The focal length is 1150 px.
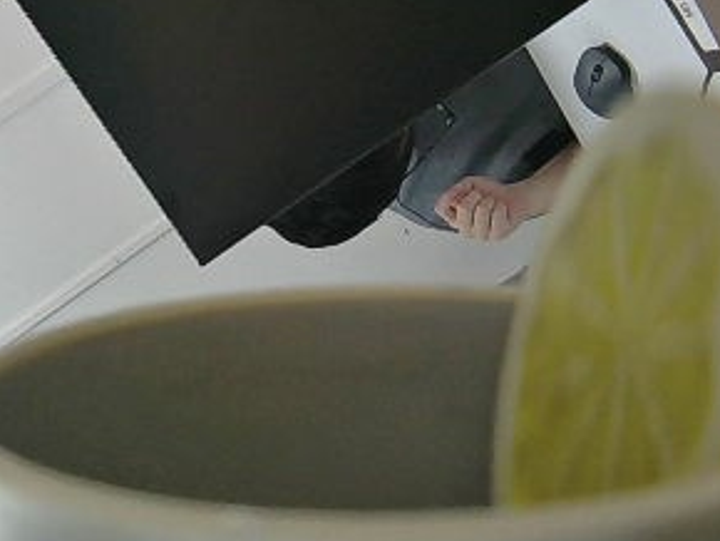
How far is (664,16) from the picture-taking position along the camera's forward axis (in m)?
1.034

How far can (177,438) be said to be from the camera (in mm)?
144

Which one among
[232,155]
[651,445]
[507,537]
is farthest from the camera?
[232,155]

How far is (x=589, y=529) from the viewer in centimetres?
8.3

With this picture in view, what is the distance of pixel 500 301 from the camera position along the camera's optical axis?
15.8 cm

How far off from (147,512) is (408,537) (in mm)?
19

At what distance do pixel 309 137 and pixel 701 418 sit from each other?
0.649m

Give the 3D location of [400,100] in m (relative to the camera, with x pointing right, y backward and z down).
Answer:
(0.027, -0.768, -0.114)

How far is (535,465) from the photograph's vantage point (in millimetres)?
145

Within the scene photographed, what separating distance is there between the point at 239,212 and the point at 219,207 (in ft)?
0.044

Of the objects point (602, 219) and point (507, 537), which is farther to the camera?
point (602, 219)

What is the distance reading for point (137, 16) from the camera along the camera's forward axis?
0.739 metres

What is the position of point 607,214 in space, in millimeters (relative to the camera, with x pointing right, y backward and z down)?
(29, -137, -7)

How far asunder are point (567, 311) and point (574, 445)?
0.016 m

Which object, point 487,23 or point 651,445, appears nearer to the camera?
point 651,445

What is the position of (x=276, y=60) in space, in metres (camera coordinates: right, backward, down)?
(-0.055, -0.754, -0.140)

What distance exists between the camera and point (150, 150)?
0.742m

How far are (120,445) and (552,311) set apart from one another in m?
0.055

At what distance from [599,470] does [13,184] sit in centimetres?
250.6

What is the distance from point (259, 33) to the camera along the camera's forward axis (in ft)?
2.466

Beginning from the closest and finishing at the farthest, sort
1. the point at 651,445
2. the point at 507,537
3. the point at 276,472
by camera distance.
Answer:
the point at 507,537
the point at 651,445
the point at 276,472

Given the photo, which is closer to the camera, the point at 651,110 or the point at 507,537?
the point at 507,537

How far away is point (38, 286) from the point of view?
2578 millimetres
